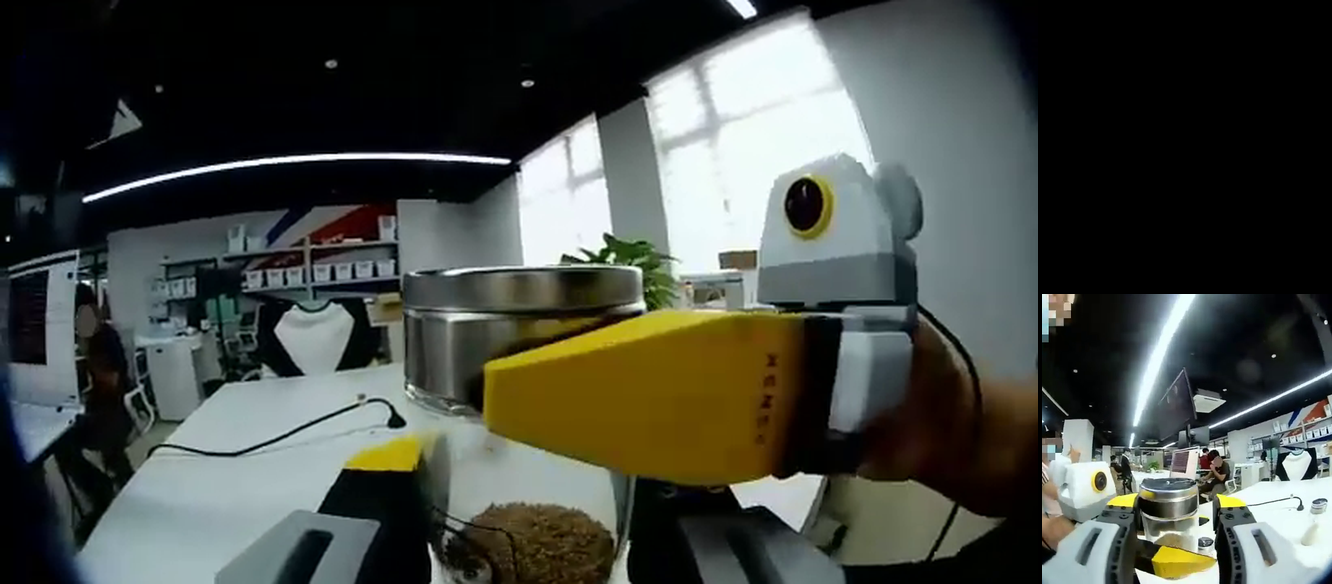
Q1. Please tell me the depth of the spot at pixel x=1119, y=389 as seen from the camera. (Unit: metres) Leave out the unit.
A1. 2.54

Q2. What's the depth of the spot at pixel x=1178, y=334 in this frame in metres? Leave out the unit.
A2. 1.40

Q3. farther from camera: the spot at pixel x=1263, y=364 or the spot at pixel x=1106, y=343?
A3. spot at pixel x=1263, y=364

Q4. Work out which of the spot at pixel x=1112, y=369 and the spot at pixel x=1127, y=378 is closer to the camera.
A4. spot at pixel x=1112, y=369

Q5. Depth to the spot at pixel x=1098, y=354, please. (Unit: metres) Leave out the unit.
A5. 1.38

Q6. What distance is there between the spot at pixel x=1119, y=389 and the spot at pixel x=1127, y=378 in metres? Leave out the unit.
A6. 0.48

